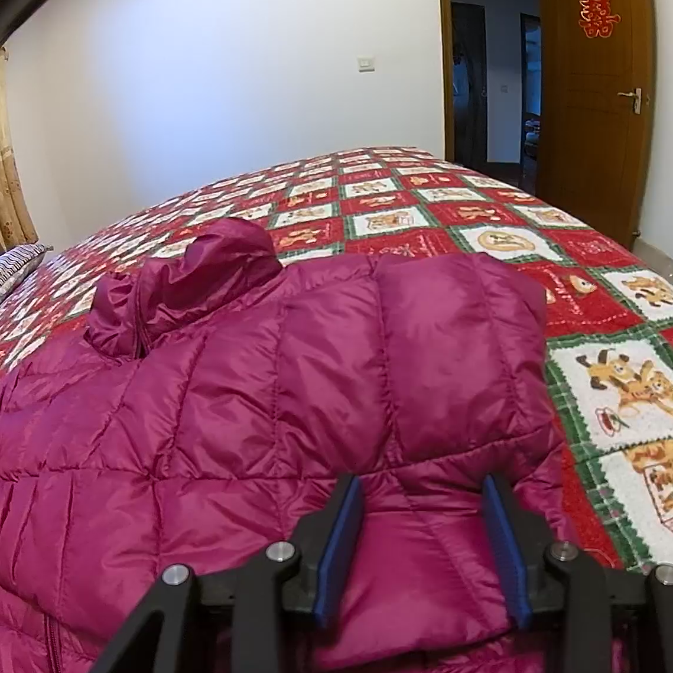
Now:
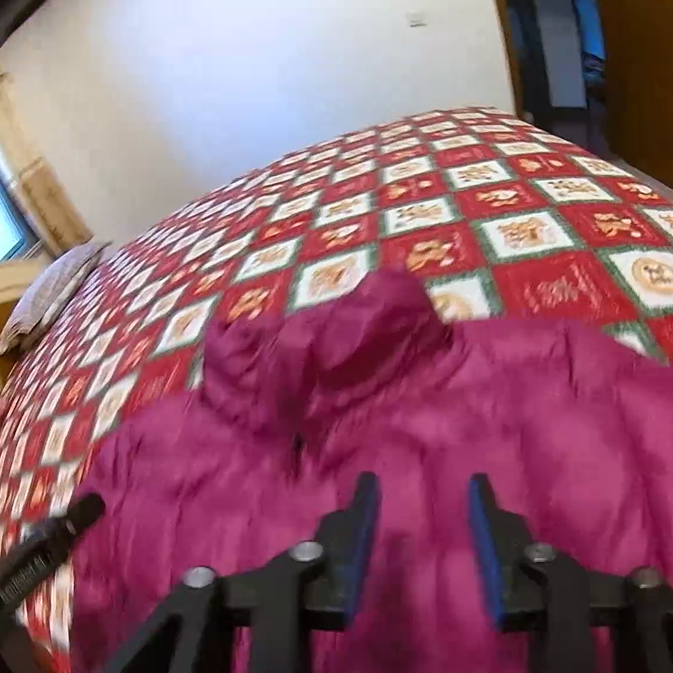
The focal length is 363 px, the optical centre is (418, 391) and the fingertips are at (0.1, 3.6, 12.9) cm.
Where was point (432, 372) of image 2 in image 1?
[254, 294]
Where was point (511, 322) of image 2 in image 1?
[333, 259]
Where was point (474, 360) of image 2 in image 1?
[289, 280]
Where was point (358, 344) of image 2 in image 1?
[195, 267]
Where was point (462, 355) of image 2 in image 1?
[281, 278]
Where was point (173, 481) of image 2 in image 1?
[43, 394]
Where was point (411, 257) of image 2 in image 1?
[284, 239]
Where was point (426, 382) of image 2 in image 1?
[247, 300]
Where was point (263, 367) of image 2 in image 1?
[129, 301]
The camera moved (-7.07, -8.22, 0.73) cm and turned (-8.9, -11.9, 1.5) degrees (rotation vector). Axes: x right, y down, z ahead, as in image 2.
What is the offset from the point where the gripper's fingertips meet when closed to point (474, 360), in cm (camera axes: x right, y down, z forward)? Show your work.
In image 1: (289, 280)
Lens distortion: noticeable, but triangulation still works here
With the camera's turn undone = (289, 280) rotated by (8.9, 11.9, -1.5) degrees = (361, 225)
Shift in y = 225 − 360 = -135 px
Pixels from centre = 225 − 391 = -166 px
Depth = (focal length × move down − pixels from centre × move ahead) / shift = (363 × (-8.22) − (-166) × 0.73) / (-135) = (-2983.86 − (-121.18)) / (-135) = -2862.68 / (-135) = 21.2 cm
Right of the camera = (x − centre x) × depth / focal length = (474 − 418) × 21.2 / 363 = 3.3 cm
Down from the camera = (y − centre y) × depth / focal length = (360 − 391) × 21.2 / 363 = -1.8 cm
Offset = (right, down, depth) − fingertips = (3.3, -1.8, 21.2) − (0.1, 3.6, 12.9) = (3.2, -5.4, 8.3) cm
Between the fingers? no
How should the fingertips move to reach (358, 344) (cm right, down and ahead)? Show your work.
In image 1: (195, 267)
Lens distortion: too large to triangulate
Depth by eye ≈ 19.5 cm
Right of the camera = (x − centre x) × depth / focal length = (358 − 418) × 19.5 / 363 = -3.2 cm
Down from the camera = (y − centre y) × depth / focal length = (344 − 391) × 19.5 / 363 = -2.5 cm
Offset = (right, down, depth) − fingertips = (-3.2, -2.5, 19.5) − (0.1, 3.6, 12.9) = (-3.3, -6.1, 6.6) cm
Between the fingers? no
